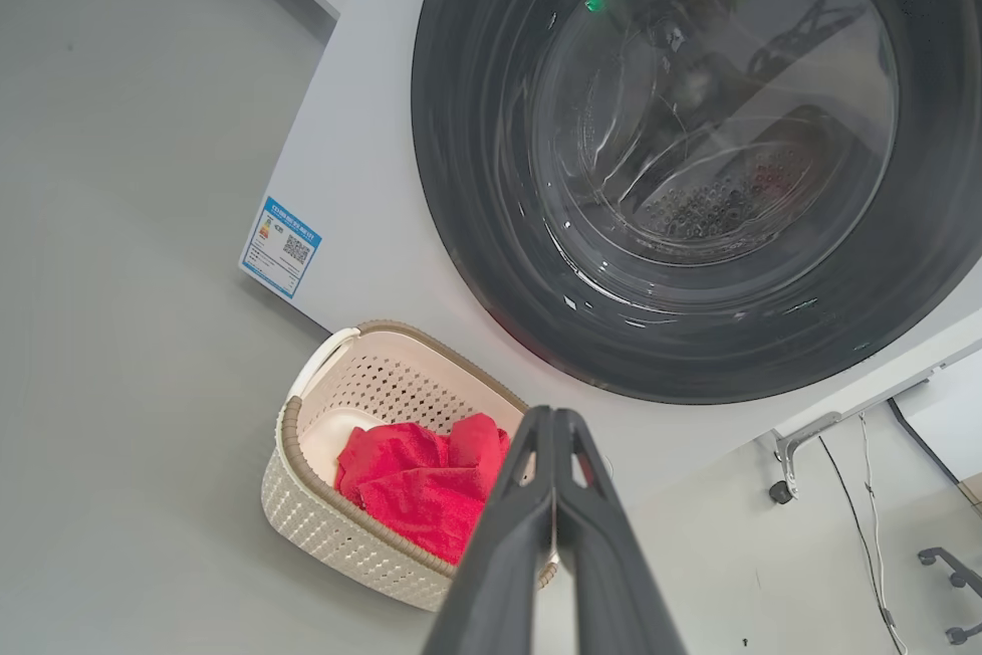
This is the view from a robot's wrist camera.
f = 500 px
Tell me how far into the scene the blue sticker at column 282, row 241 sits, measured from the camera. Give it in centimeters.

Maybe 51.2 cm.

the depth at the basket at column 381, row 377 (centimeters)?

Around 52.7 cm.

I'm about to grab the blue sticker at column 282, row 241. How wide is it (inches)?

2.6 in or so.

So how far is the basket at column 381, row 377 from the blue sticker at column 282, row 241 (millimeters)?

They're about 174 mm apart.

